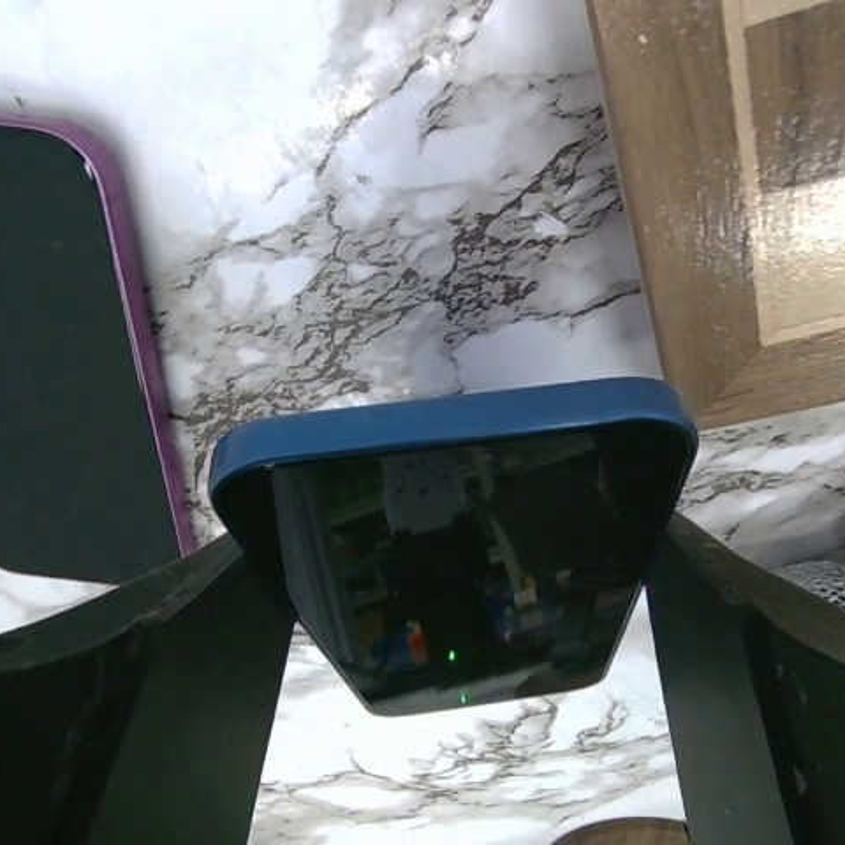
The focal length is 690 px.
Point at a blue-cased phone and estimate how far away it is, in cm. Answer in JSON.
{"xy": [456, 564], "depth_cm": 12.2}
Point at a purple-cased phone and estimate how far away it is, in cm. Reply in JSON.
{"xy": [43, 352], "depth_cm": 18.1}
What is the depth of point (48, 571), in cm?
22.8
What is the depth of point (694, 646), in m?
0.109
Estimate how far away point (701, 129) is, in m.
0.131
